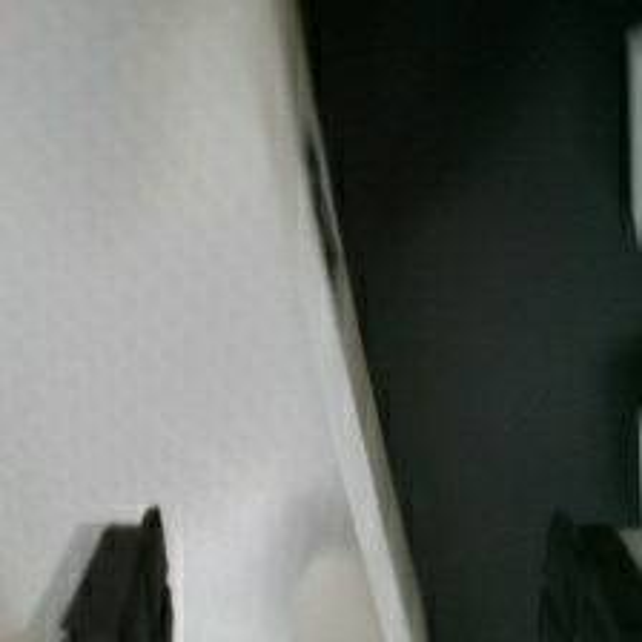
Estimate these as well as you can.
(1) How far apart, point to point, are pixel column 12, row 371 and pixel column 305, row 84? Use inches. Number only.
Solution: 4.0
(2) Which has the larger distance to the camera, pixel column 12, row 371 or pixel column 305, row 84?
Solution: pixel column 12, row 371
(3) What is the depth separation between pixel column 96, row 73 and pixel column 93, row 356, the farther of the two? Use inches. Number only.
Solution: 0.8
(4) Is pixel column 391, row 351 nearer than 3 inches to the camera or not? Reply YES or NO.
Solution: NO.
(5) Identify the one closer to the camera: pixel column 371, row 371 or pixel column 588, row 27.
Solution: pixel column 588, row 27
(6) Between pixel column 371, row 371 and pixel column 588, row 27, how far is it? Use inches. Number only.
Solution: 2.9
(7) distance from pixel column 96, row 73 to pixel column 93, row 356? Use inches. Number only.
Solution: 1.9
